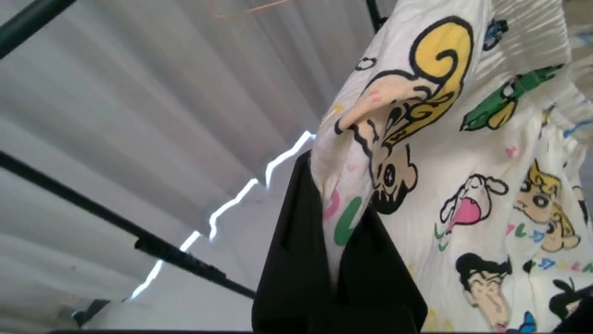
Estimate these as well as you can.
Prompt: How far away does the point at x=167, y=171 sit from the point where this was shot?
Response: 1.41 m

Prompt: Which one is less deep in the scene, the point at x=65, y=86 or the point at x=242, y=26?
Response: the point at x=65, y=86

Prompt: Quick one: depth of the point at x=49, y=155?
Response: 1.10 m

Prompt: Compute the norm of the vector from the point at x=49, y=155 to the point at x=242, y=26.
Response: 0.89 m

